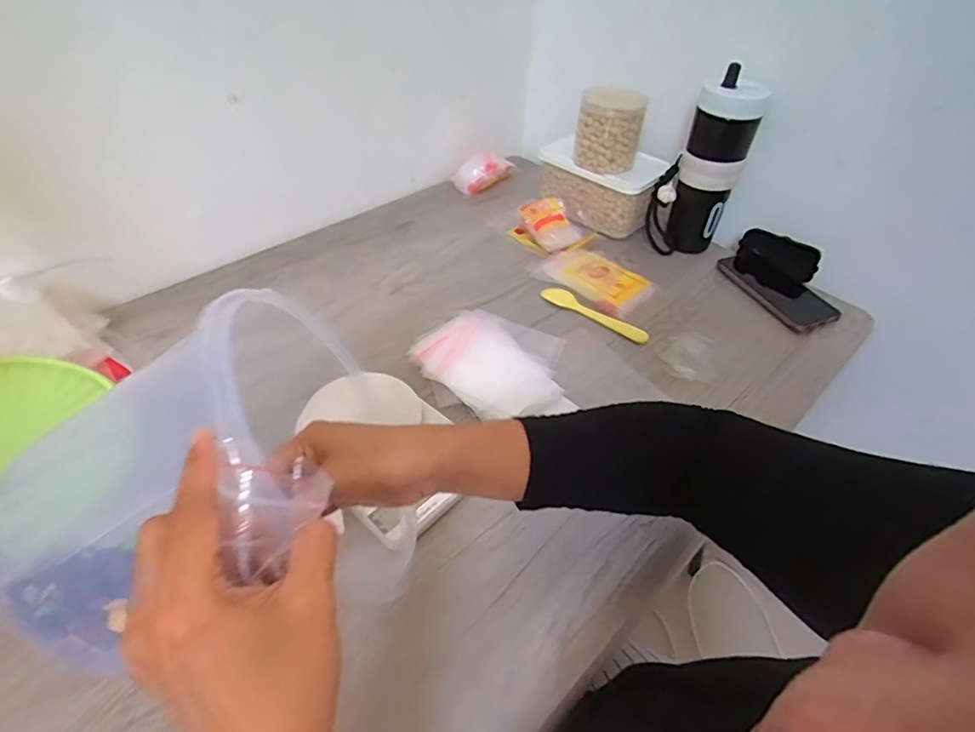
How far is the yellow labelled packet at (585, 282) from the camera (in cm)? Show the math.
Edges: (549, 257), (642, 301)
Physical size: about 14.7 cm
Size in pixels = sqrt((642 - 549)^2 + (301 - 257)^2) = 103 px
Focal length: about 550 px
Depth = focal length * physical size / size in pixels = 550 * 14.7 / 103 = 78.5 cm
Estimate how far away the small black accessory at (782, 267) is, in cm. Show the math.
Edges: (738, 242), (816, 271)
Physical size: about 12.4 cm
Size in pixels = sqrt((816 - 738)^2 + (271 - 242)^2) = 83 px
Depth = focal length * physical size / size in pixels = 550 * 12.4 / 83 = 82.2 cm
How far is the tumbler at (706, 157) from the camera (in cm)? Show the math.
Edges: (741, 65), (658, 253)
Physical size: about 29.6 cm
Size in pixels = sqrt((741 - 658)^2 + (253 - 65)^2) = 206 px
Depth = focal length * physical size / size in pixels = 550 * 29.6 / 206 = 79.0 cm
